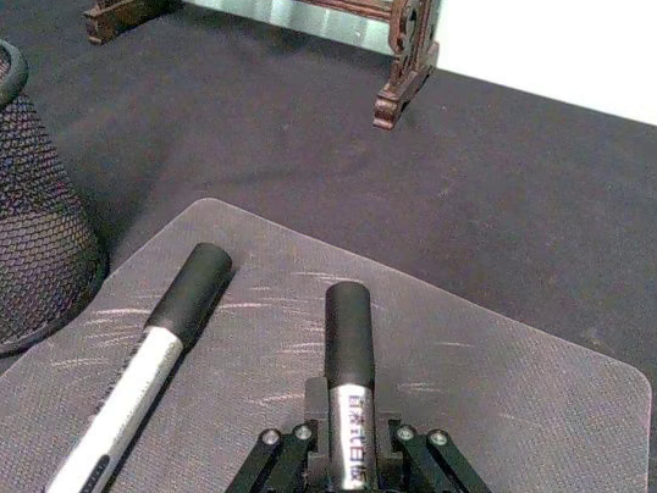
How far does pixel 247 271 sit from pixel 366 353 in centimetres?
8.8

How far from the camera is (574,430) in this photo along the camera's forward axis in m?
0.181

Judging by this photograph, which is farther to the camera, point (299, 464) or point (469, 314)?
point (469, 314)

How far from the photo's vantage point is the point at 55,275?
19.1cm

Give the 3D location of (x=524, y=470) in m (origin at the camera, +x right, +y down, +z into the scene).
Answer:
(0.070, 0.080, 0.171)

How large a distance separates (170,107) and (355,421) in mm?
259

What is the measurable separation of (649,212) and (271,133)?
226 millimetres

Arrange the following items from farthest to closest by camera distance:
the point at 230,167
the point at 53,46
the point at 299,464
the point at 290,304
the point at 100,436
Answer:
the point at 53,46
the point at 230,167
the point at 290,304
the point at 100,436
the point at 299,464

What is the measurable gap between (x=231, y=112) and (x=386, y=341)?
0.649 feet

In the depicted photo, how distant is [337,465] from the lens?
5.57 inches

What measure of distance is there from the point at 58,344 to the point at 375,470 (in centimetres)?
14.0

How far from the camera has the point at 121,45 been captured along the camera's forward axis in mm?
386

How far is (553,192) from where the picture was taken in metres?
0.277

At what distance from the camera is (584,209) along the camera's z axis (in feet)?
0.879

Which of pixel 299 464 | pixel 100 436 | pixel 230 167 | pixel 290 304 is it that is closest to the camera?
pixel 299 464

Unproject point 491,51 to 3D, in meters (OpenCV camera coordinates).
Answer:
(0.120, -0.144, 0.351)

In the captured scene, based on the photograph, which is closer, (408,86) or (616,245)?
(616,245)

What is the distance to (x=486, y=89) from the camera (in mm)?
357

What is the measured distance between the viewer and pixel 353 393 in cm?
15.2

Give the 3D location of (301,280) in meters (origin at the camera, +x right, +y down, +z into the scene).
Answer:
(-0.013, 0.016, 0.226)

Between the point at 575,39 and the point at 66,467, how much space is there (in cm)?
36.7

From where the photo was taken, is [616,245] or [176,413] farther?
[616,245]

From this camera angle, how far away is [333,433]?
0.147 m
